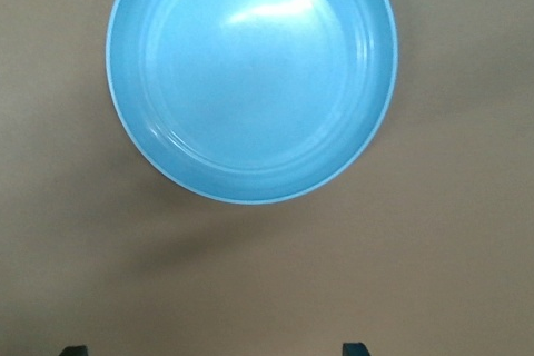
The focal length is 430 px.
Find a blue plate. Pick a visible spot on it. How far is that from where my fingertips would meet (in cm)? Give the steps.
Where the fingertips would meet: at (216, 349), depth ≈ 16.4 cm
Blue plate: at (251, 58), depth ≈ 31.1 cm
Ahead = object depth − fingertip depth = 31.1 − 16.4 = 14.7 cm
Right of the fingertips ≈ 1.6 cm
Down from the fingertips ≈ -15.7 cm
Distance = √(ahead² + right² + down²) = √(14.7² + 1.6² + (-15.7)²) = 21.6 cm
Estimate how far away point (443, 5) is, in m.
0.299
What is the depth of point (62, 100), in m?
0.329
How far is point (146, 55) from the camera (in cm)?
30.8
